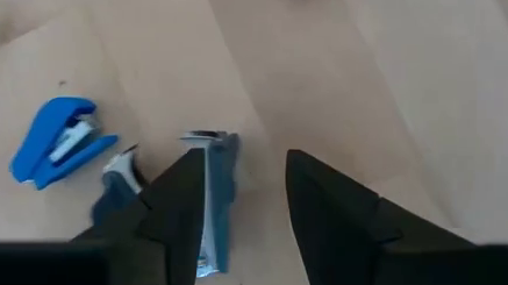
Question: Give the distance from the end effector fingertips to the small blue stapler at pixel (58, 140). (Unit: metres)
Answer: 0.081m.

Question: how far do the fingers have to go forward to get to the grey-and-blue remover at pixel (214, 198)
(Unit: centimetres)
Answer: 1.3cm.

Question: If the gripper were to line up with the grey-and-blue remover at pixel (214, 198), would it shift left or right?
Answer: Left.

